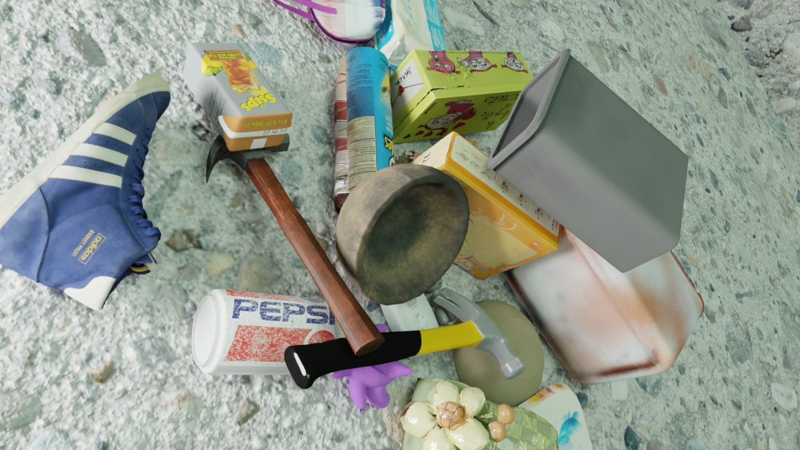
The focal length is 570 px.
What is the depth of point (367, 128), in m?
0.701
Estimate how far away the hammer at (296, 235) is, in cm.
58.7
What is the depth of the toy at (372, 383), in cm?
63.2
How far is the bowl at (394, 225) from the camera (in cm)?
64.4
